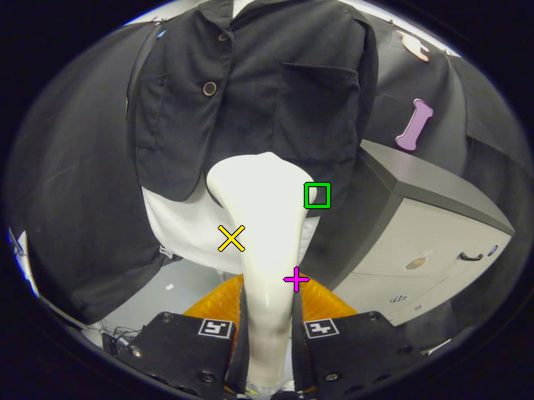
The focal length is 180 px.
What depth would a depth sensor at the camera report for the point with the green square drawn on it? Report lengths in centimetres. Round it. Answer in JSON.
{"answer_cm": 25}
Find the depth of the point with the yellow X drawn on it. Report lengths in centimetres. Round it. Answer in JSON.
{"answer_cm": 29}
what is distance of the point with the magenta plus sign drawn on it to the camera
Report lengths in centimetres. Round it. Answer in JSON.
{"answer_cm": 12}
